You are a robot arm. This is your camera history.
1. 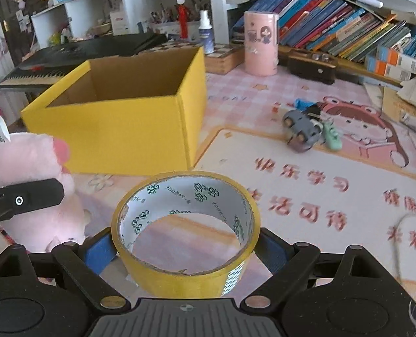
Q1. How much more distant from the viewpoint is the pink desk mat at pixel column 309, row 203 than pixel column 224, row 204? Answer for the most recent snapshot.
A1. 12.7 cm

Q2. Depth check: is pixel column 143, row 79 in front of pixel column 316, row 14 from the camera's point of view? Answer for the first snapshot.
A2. yes

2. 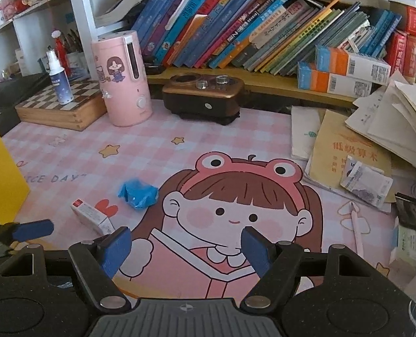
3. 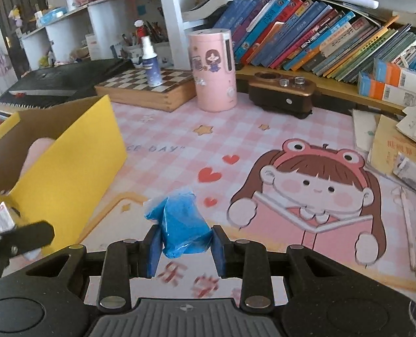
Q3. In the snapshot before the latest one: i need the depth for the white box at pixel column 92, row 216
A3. 22.8 cm

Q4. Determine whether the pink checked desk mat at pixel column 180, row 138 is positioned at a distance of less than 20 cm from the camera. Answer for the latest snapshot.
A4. no

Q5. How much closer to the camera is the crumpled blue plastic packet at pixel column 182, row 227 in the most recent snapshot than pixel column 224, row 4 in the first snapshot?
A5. 46.4 cm

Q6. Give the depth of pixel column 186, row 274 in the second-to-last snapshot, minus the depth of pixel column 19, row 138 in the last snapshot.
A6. -17.1 cm

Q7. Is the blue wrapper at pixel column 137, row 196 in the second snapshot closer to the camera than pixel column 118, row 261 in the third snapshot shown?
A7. no

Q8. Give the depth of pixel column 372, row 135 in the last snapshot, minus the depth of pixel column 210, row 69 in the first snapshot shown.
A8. -21.2 cm

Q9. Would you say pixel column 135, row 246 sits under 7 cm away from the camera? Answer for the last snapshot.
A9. no

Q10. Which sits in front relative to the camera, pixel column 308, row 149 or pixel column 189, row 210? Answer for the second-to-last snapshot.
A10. pixel column 189, row 210

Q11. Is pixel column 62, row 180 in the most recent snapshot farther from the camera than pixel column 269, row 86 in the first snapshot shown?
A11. no

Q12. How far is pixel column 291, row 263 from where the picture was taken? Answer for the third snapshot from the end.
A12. 7.6 cm

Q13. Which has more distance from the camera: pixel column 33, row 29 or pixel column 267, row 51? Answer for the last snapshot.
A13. pixel column 33, row 29

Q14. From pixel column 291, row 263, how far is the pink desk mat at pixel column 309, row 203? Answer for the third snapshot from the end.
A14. 22.5 cm

